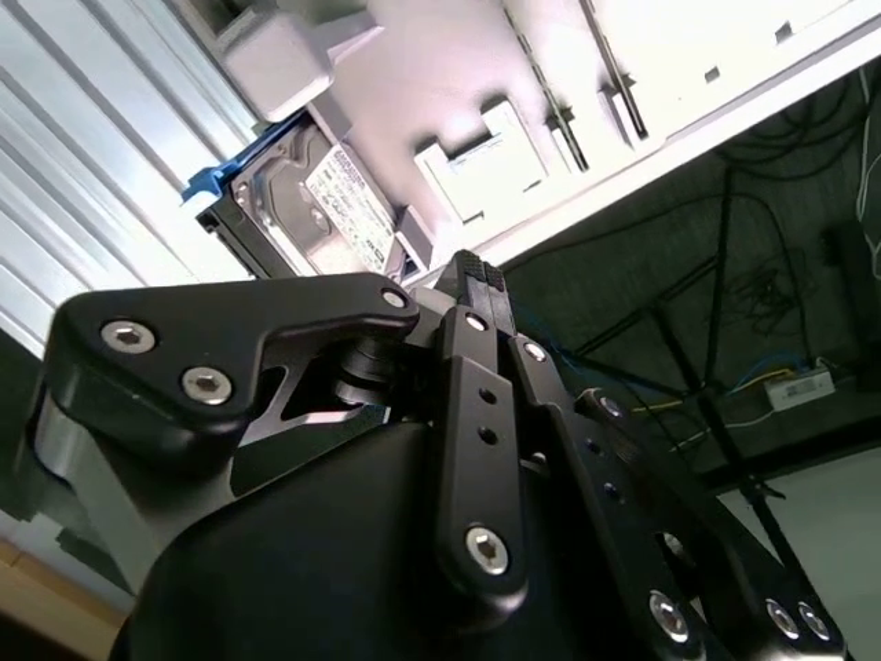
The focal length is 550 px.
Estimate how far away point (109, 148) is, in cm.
35.5
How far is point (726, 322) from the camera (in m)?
1.362
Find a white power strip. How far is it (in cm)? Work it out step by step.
Position in the image: (793, 391)
Edges: (769, 397), (831, 381)
Apparent span = √((831 − 769)² + (397 − 381)²) = 64 px
True span ≈ 15.9 cm
Depth = focal length × true span ÷ apparent span = 550 × 15.9 ÷ 64 = 136.6 cm
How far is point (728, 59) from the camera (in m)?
0.310
